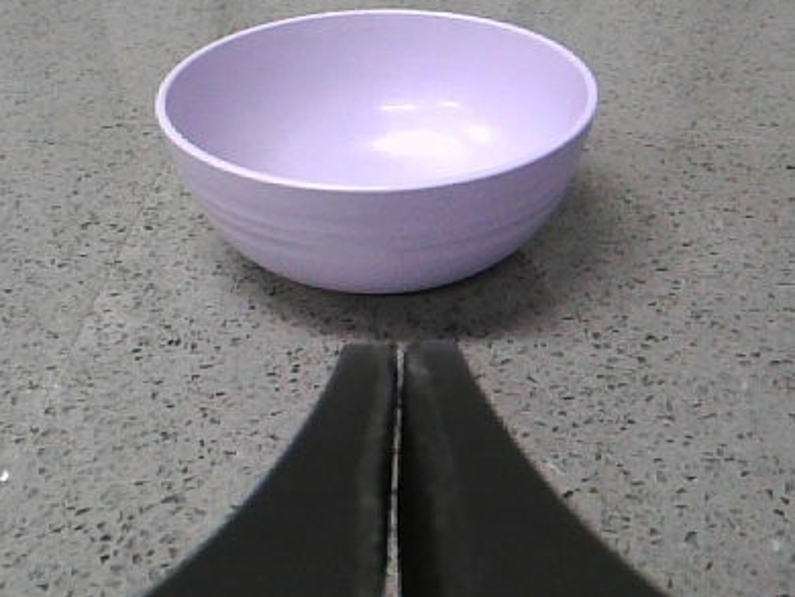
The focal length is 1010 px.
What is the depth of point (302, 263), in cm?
28.0
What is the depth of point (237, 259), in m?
0.333
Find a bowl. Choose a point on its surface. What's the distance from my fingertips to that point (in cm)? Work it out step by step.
Where the fingertips would meet: at (400, 421), depth ≈ 12.0 cm
Bowl: at (369, 151), depth ≈ 36.5 cm
Ahead = object depth - fingertip depth = 36.5 - 12.0 = 24.5 cm
Right of the fingertips ≈ -1.1 cm
Down from the fingertips ≈ -3.6 cm
Total distance = √(ahead² + right² + down²) = √(24.5² + (-1.1)² + (-3.6)²) = 24.8 cm
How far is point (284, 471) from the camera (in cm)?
8.7
